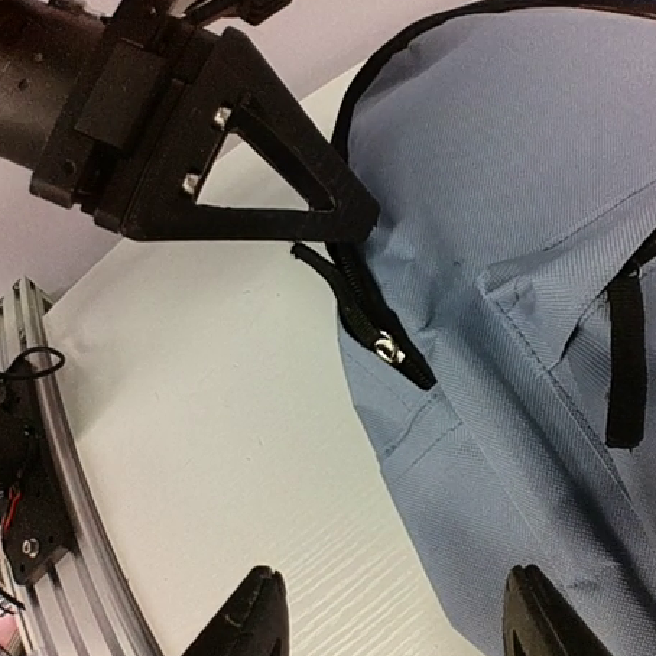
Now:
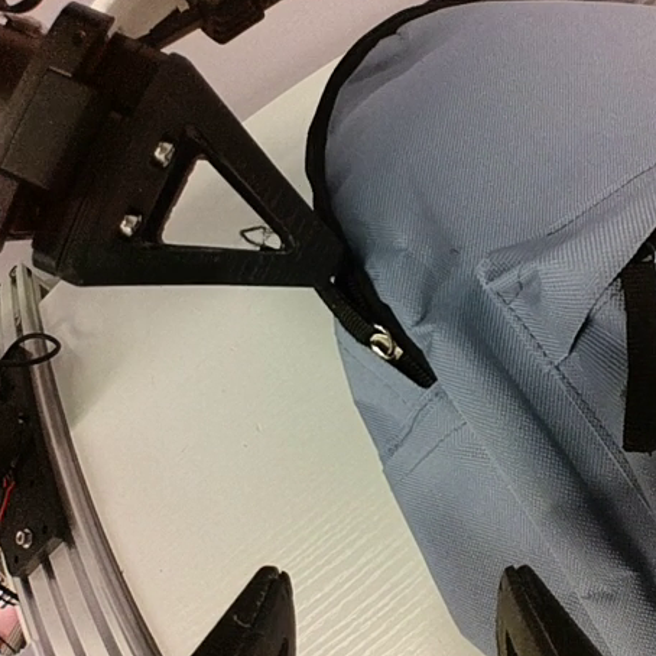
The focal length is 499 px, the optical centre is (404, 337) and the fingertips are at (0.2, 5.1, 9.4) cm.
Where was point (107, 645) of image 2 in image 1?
[113, 651]
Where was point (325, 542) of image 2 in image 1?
[326, 552]
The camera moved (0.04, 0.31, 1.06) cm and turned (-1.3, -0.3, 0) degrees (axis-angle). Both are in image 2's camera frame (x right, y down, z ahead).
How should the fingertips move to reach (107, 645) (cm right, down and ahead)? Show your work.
In image 1: (113, 651)
Lens distortion: too large to triangulate
Depth by eye ≈ 21.9 cm
Right of the camera ≈ -17.5 cm
Down from the camera ≈ 18.1 cm
Offset = (right, down, depth) - fingertips = (-17.5, 18.1, 21.9) - (0.2, 5.1, 9.4) = (-17.7, 13.0, 12.5) cm
Is that point where the fingertips would close? no
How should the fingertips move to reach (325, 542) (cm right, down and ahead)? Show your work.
In image 1: (326, 552)
Lens distortion: too large to triangulate
Depth by eye ≈ 23.5 cm
Right of the camera ≈ -4.0 cm
Down from the camera ≈ 10.3 cm
Offset = (right, down, depth) - fingertips = (-4.0, 10.3, 23.5) - (0.2, 5.1, 9.4) = (-4.2, 5.2, 14.1) cm
Is that point where the fingertips would close? no
